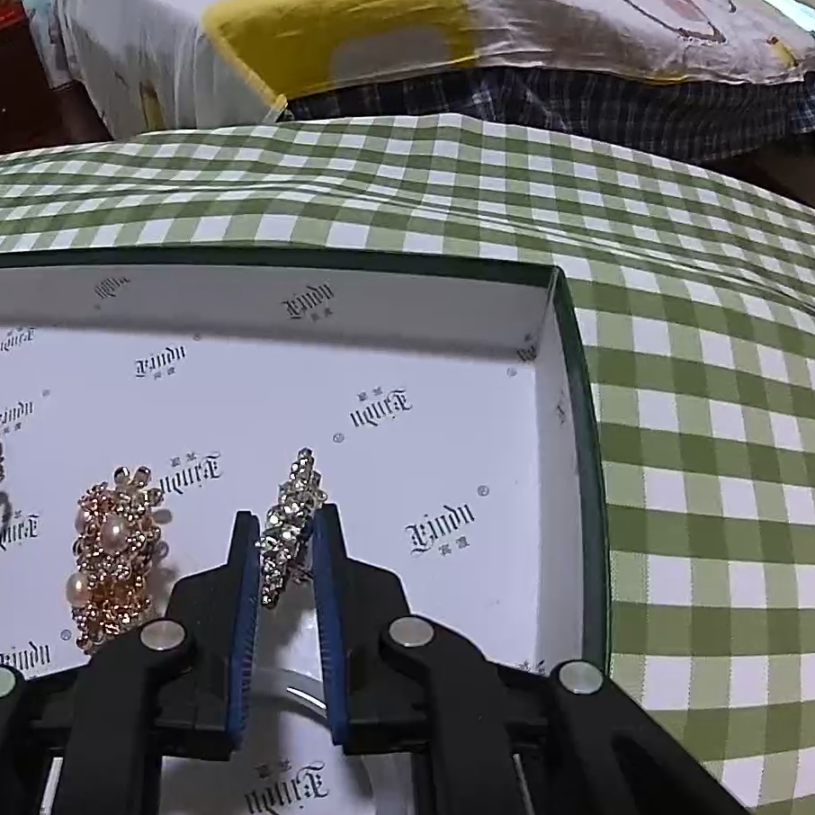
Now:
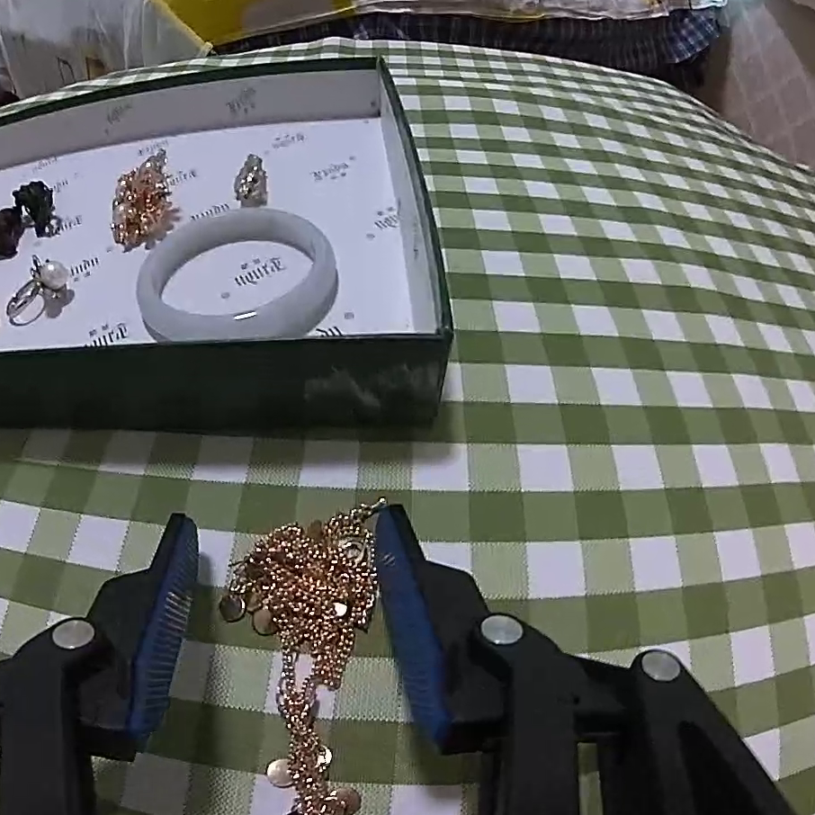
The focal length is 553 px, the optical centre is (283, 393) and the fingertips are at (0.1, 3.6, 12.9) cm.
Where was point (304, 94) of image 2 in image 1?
[413, 306]
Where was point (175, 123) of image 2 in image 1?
[201, 316]
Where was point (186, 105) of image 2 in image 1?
[218, 293]
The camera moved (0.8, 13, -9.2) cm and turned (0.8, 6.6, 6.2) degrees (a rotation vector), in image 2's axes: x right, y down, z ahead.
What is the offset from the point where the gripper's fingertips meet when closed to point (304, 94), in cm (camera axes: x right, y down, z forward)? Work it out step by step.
Match in image 1: (413, 306)
Lens distortion: too large to triangulate
Estimated depth: about 26.1 cm
Right of the camera: about 1.1 cm
Down from the camera: about -15.8 cm
From the fingertips = (right, down, depth) - fingertips = (1.1, -15.8, 26.1) - (0.1, 3.6, 12.9) = (1.0, -19.4, 13.2) cm
Between the fingers? no
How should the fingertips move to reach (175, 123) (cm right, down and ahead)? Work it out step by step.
Match in image 1: (201, 316)
Lens distortion: too large to triangulate
Estimated depth: about 27.8 cm
Right of the camera: about -6.0 cm
Down from the camera: about -15.1 cm
From the fingertips = (right, down, depth) - fingertips = (-6.0, -15.1, 27.8) - (0.1, 3.6, 12.9) = (-6.1, -18.7, 14.9) cm
Between the fingers? no
